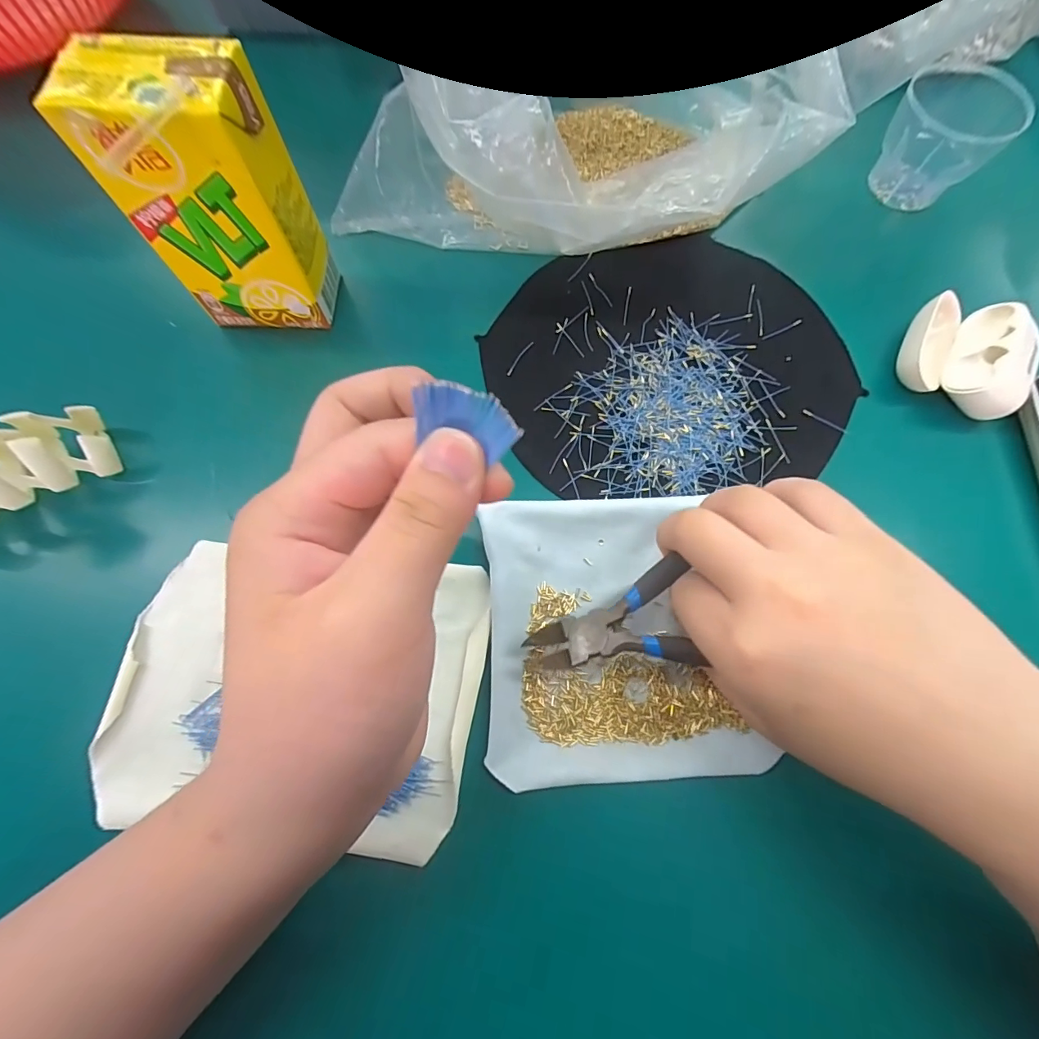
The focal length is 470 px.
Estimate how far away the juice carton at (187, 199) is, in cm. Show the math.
Edge pixels: (81, 33), (329, 328)
Actual size ≈ 17.9 cm
Size in the image = √((329 - 81)² + (328 - 33)²) = 385 px
Distance = focal length · actual size / size in the image = 470 · 17.9 / 385 = 21.9 cm
